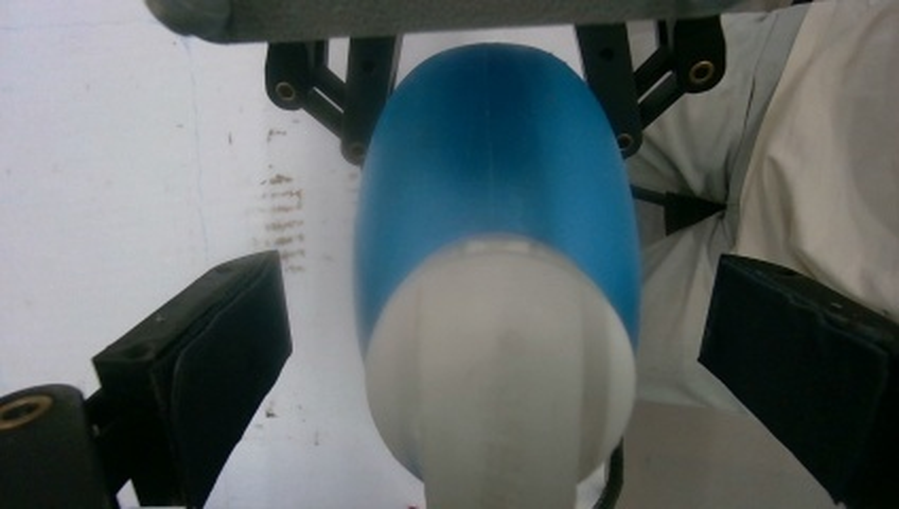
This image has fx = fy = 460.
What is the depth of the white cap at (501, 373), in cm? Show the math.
Actual span ≈ 3.0 cm
Edge pixels: (367, 373), (635, 373)
Apparent span = 635 − 367 = 268 px
Depth = focal length × actual span ÷ apparent span = 460 × 3.0 ÷ 268 = 5.1 cm
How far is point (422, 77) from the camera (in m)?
0.09
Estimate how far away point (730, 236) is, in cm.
46.6
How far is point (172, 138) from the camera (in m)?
0.34
